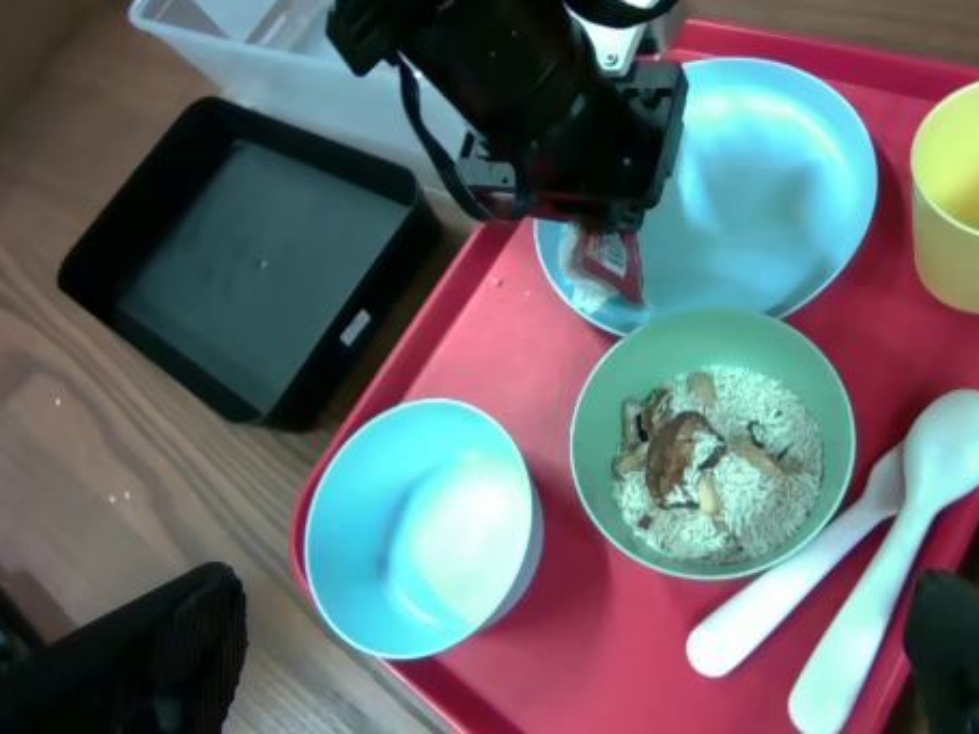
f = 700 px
Question: What is the current distance between the fingertips and the red plastic serving tray near [573, 668] (centimetres)? No need to be exact. Reply in plain English.
Answer: Around 25 cm to the red plastic serving tray near [573, 668].

Question: What is the current distance between the fingertips and the green bowl near [717, 336] (centimetres)? No need to be exact. Reply in plain English.
Answer: Around 25 cm to the green bowl near [717, 336].

